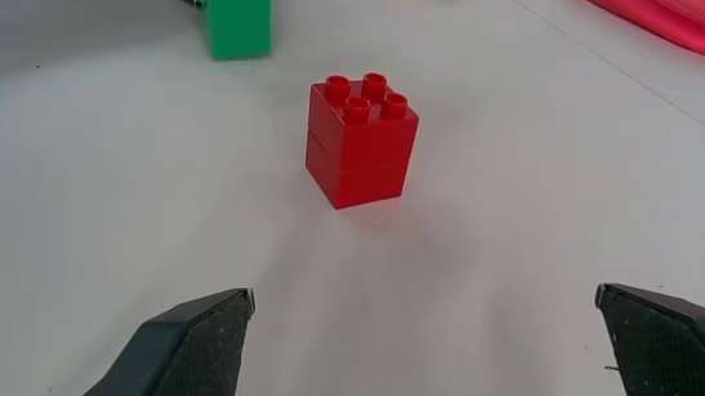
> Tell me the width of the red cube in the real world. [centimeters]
About 4.4 cm across.
